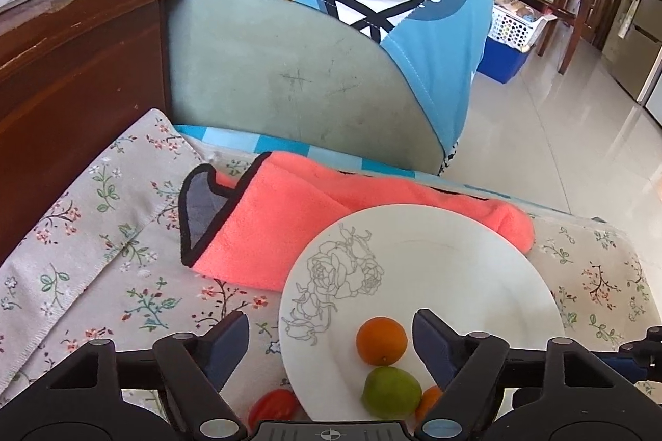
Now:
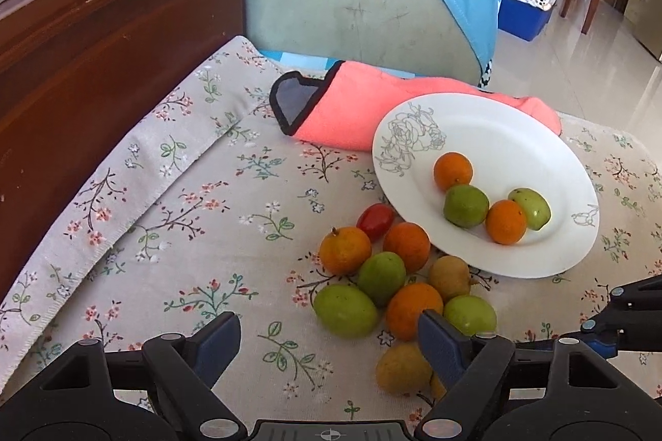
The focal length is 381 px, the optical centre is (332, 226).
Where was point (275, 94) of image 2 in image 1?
[186, 194]
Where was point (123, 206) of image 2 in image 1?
[1, 358]
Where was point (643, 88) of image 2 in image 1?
[617, 129]
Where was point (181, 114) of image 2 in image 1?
[65, 233]
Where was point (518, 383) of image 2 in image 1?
on the gripper
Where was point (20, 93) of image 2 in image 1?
out of view
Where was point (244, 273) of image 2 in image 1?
out of view
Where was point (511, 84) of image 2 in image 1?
[482, 128]
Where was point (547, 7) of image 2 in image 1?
[525, 49]
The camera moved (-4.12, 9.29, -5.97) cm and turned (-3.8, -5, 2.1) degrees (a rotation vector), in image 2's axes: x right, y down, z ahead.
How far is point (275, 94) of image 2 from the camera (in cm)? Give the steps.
Match in image 1: (186, 194)
Lens distortion: too large to triangulate
Depth by eye ≈ 37.8 cm
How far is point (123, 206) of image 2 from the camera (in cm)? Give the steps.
Match in image 1: (1, 358)
Lens distortion: too large to triangulate
Depth by eye ≈ 24.1 cm
